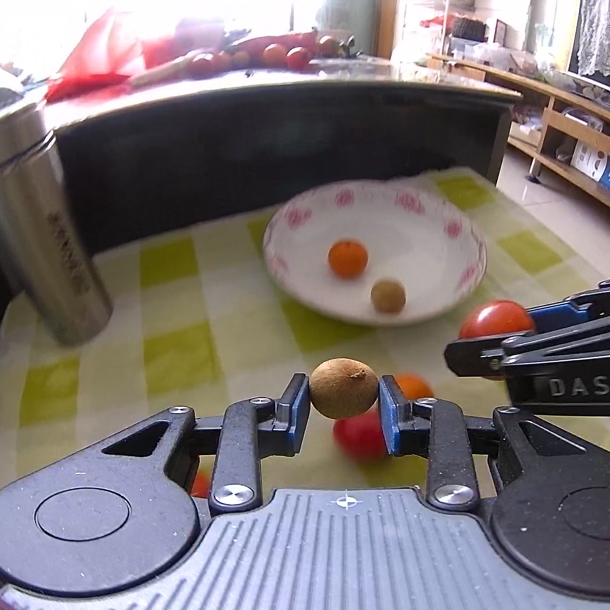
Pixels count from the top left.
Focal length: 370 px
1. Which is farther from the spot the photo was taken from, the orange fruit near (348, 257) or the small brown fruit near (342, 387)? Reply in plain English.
the orange fruit
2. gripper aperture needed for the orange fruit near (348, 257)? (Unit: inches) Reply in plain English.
Around 1.2 inches across.
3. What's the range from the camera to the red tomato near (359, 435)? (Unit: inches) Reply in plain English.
It's about 7.5 inches away.
